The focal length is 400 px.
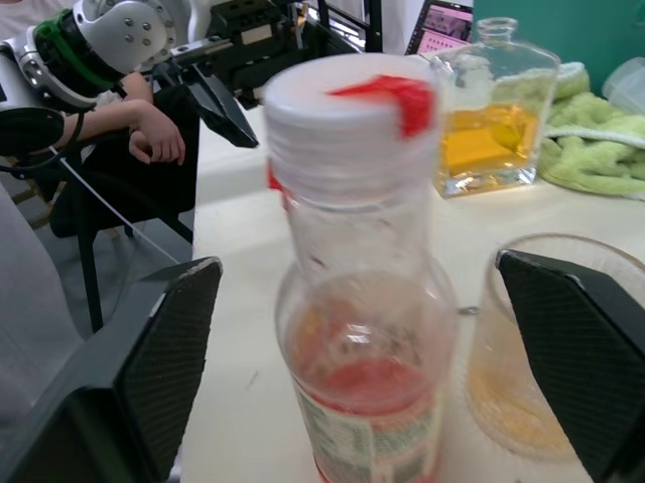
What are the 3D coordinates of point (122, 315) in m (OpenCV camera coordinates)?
(-0.034, 0.013, 0.068)

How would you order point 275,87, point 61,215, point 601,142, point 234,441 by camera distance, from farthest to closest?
point 61,215 > point 601,142 > point 234,441 > point 275,87

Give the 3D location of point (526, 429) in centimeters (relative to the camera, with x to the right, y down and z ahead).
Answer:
(9.7, 9.0, 18.6)

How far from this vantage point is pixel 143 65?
0.309m

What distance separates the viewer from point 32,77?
299 millimetres

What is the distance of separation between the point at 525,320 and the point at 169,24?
30.6 cm

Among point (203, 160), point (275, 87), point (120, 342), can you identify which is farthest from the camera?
point (203, 160)

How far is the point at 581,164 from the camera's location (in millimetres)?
350

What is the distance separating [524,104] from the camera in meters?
0.325

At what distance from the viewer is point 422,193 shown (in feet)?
0.322

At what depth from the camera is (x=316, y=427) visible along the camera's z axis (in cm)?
13.9

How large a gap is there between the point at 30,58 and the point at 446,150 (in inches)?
13.24

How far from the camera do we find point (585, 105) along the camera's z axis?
0.390 meters

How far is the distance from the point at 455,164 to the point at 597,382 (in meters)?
0.311

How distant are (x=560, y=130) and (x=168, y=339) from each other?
43.2 cm

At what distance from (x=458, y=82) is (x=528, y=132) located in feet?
0.257

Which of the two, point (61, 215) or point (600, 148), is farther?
point (61, 215)

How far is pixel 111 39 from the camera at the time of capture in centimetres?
28.8

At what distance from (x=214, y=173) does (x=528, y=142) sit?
324 mm

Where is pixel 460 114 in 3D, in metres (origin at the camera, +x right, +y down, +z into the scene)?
(0.116, -0.106, 0.331)

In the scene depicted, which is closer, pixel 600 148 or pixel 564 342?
pixel 564 342

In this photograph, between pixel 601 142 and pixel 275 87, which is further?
pixel 601 142

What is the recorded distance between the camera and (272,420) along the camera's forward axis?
0.222 metres
